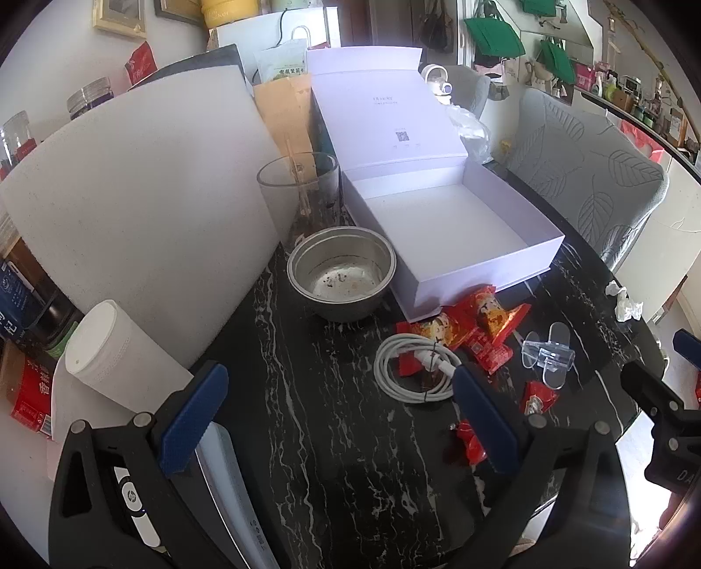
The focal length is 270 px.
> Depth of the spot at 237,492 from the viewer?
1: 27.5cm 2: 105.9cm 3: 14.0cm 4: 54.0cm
3
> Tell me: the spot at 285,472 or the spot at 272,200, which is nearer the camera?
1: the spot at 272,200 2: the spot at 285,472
2
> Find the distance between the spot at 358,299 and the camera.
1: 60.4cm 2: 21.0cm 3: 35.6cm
2
